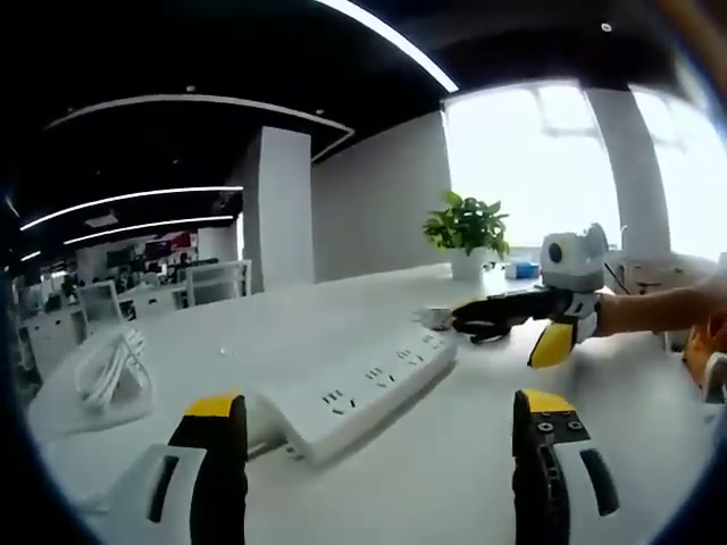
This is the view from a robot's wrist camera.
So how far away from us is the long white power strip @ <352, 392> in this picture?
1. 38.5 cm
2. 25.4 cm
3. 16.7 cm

3

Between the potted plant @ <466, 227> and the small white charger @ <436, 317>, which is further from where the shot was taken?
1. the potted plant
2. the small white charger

1

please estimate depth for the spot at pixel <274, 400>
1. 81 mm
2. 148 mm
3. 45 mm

2

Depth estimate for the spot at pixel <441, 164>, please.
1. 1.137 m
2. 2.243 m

2

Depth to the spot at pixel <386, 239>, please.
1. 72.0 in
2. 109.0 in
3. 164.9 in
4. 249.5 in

2

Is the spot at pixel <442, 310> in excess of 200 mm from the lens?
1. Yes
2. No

1

